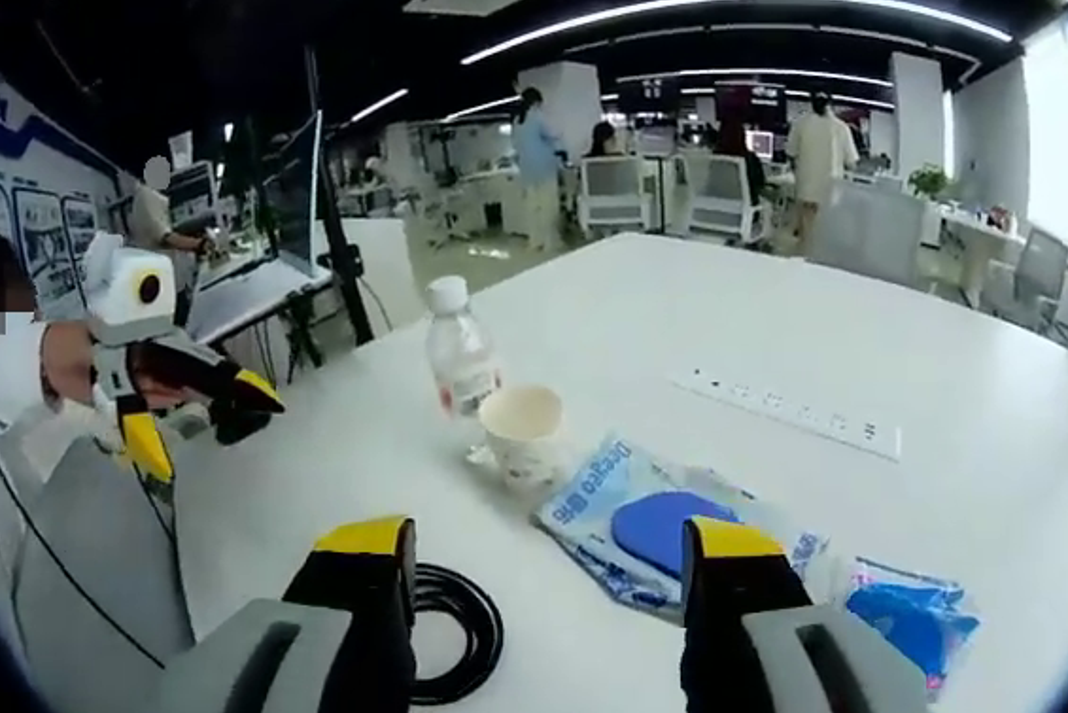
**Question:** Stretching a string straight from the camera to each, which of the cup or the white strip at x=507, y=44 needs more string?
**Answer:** the white strip

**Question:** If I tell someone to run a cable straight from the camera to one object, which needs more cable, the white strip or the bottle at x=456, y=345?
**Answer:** the white strip

